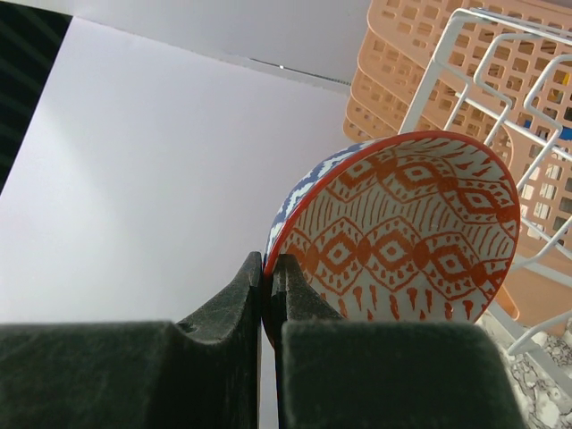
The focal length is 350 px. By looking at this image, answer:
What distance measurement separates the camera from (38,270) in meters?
0.72

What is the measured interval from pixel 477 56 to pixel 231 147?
1.544 ft

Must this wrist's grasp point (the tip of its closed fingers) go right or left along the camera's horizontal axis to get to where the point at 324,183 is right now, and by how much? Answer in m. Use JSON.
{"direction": "right", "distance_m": 0.019}

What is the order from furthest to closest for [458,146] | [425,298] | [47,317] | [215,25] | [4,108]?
[4,108], [47,317], [215,25], [425,298], [458,146]

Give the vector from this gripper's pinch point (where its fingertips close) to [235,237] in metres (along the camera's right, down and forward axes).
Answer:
(-0.095, 0.023, 0.539)

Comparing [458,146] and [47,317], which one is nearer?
[458,146]

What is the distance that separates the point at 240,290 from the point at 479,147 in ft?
0.37

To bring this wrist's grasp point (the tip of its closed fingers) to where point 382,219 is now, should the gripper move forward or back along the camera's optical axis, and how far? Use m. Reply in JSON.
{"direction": "forward", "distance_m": 0.029}

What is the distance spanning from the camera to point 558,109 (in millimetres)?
347

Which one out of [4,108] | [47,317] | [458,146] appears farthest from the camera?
[4,108]

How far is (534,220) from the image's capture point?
1.111 ft

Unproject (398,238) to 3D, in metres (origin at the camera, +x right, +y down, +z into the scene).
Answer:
(0.057, 0.011, 0.182)

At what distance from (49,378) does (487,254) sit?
7.39 inches

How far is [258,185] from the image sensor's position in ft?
2.29

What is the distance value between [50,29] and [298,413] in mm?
2736

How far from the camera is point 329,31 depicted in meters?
0.55

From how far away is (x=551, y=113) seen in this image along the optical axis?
1.154ft

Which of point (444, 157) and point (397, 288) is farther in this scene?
point (397, 288)

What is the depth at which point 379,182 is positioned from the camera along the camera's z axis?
0.17m

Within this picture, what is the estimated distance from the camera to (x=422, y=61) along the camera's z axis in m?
0.36

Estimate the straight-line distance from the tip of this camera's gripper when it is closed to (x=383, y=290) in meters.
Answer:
0.07

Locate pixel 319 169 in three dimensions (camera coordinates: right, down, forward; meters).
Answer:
(0.012, -0.017, 0.130)

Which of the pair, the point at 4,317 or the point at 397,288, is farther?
the point at 4,317

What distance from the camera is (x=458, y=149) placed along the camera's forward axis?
0.475 feet

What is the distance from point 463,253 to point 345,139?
542 mm

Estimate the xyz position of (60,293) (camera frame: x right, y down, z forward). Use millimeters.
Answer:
(-464, 158, 710)

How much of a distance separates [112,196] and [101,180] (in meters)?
0.04
